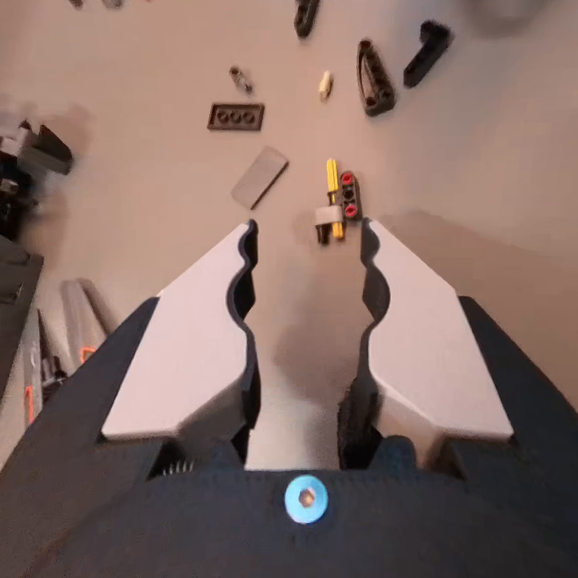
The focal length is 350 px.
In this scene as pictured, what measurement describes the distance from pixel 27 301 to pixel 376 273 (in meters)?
0.21

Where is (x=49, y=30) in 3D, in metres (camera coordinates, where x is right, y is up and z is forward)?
(-0.170, 0.187, 0.242)

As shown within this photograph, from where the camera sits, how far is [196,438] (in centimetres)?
6.8

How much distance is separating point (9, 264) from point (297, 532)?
22.5cm

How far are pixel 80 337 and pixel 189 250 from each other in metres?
0.07

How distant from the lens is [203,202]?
191mm

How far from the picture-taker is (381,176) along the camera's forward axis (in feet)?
0.54

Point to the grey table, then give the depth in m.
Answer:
[521,293], 0.142 m

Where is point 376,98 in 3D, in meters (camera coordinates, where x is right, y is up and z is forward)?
(0.044, 0.095, 0.160)

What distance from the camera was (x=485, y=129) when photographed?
0.15 meters

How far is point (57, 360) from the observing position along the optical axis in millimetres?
194

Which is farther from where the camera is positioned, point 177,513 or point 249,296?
point 249,296

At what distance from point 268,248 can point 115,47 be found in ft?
0.59

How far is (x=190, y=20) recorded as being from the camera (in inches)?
8.15

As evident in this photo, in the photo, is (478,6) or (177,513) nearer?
(177,513)

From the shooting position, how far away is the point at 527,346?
0.459 ft

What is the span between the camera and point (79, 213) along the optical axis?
0.709ft

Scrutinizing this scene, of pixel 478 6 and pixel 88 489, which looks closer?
pixel 88 489
